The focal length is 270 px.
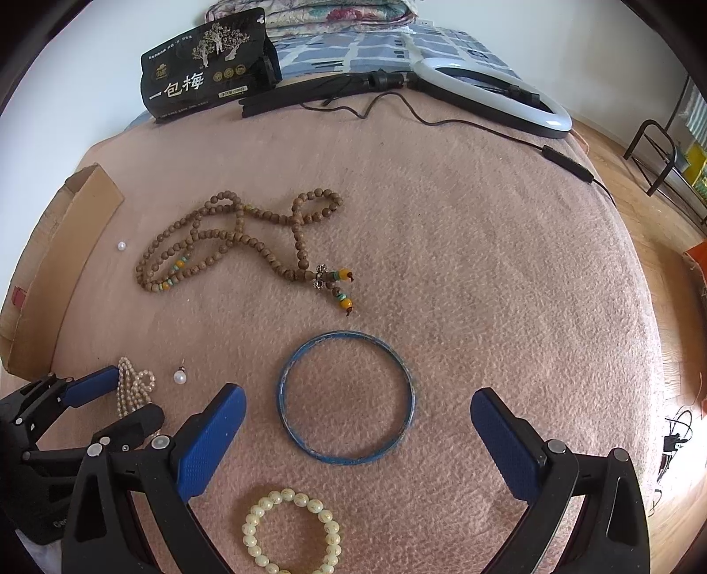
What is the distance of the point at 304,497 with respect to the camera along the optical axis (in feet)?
0.364

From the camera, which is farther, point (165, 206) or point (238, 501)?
point (165, 206)

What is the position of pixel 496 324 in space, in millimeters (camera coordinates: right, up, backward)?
(82, -11, -142)

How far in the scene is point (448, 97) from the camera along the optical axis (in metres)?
0.245

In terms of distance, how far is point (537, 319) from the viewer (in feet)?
0.467

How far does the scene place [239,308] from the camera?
0.155 metres

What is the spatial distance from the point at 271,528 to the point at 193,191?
10.76 inches

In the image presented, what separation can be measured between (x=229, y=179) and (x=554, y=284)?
276mm

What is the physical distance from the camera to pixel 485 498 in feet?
0.349

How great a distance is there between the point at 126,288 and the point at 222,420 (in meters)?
0.177

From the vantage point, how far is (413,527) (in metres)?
0.103

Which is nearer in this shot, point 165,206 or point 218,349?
point 218,349

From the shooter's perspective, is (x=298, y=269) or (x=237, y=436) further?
(x=298, y=269)

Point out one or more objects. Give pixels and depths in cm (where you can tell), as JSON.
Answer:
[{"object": "blanket", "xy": [486, 264], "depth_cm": 15.9}, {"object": "wooden bead string", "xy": [230, 238]}, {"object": "bangle", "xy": [347, 397]}]

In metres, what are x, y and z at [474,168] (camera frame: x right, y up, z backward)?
(0.103, 0.119, -0.197)

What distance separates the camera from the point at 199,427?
7.4 centimetres

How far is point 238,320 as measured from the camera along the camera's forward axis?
0.152 meters

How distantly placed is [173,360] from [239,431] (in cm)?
6.5
